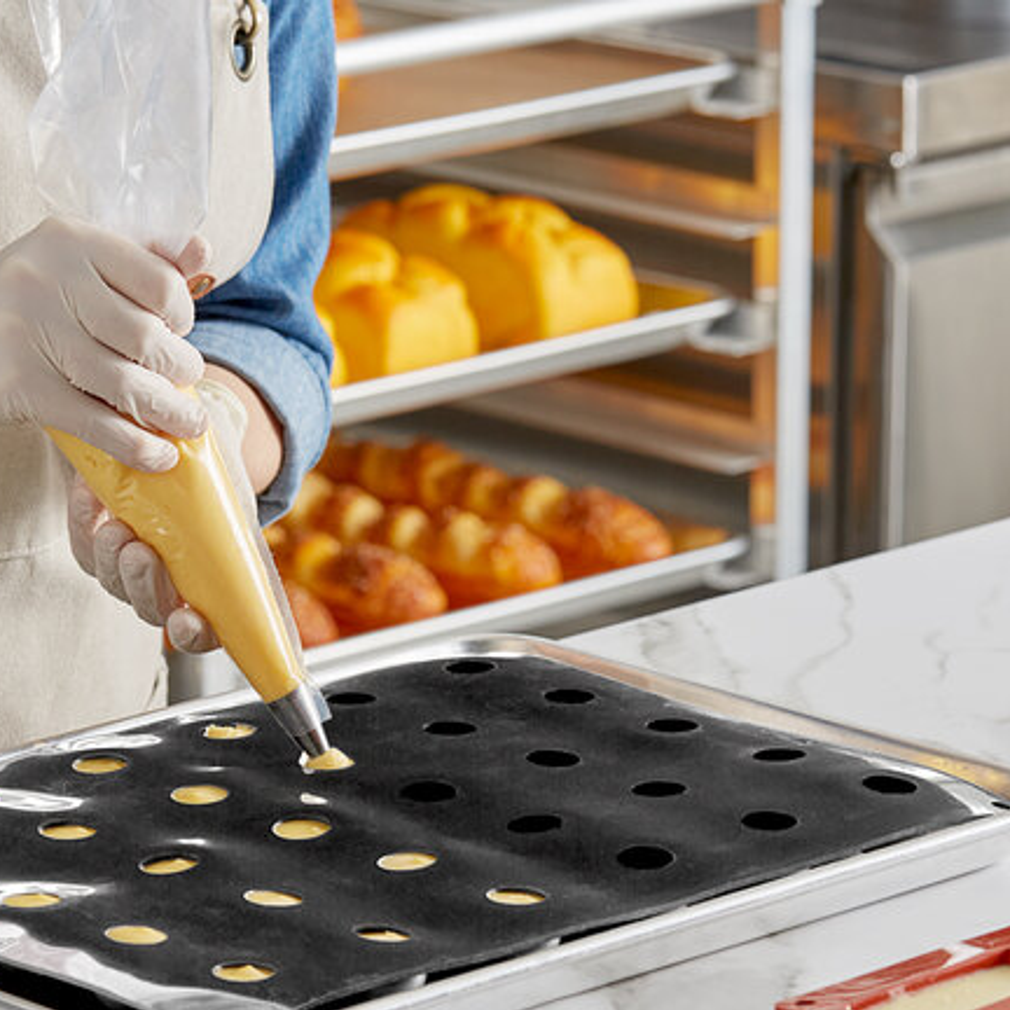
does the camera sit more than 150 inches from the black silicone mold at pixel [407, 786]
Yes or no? no
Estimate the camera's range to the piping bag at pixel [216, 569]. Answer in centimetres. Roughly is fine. 219 centimetres
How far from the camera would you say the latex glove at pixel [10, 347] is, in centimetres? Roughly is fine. 228 centimetres
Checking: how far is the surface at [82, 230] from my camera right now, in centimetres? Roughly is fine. 222 centimetres
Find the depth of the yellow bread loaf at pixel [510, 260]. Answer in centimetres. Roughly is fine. 377 centimetres
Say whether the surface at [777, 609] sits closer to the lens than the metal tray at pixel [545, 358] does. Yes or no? yes
